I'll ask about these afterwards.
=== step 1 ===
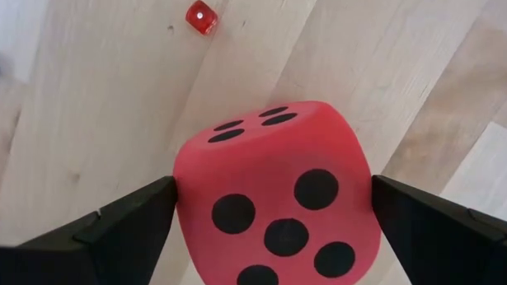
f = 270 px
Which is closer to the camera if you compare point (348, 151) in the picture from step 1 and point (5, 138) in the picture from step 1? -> point (348, 151) in the picture from step 1
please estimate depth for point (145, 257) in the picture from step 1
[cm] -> 8.1 centimeters
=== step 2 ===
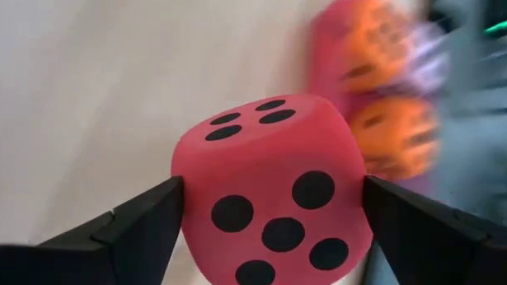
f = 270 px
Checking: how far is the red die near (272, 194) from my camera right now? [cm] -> 10.1 centimeters
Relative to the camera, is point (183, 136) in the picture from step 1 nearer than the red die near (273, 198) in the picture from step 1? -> nope
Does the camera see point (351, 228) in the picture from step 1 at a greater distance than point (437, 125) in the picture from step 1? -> nope
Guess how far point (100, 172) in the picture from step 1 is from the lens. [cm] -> 17.1 centimeters
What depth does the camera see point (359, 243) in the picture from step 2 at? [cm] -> 11.0 centimeters
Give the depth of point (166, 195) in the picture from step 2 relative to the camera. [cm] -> 8.5 centimeters
